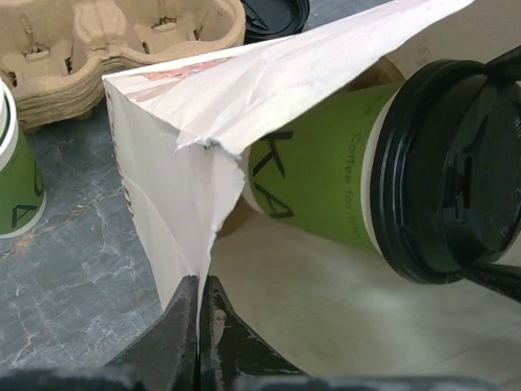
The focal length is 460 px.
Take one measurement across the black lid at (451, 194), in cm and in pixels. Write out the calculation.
Actual span ~ 7.9 cm
Endpoints: (443, 282), (464, 61)
Span in the image = sqrt((464 - 443)**2 + (282 - 61)**2) = 222 px
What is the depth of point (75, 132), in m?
0.383
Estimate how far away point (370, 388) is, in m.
0.033
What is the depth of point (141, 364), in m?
0.081
